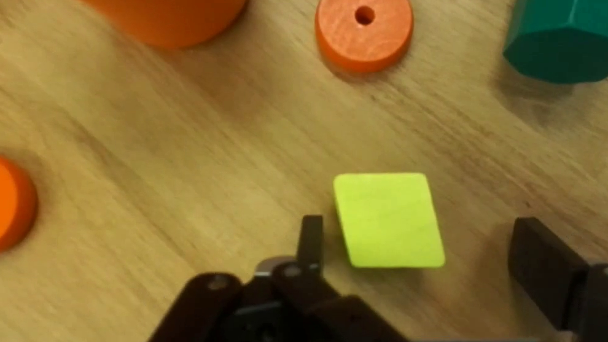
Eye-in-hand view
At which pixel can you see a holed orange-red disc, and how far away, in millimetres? <363, 34>, 167 millimeters
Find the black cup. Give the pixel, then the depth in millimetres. no black cup visible
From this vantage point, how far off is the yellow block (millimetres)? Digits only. 131
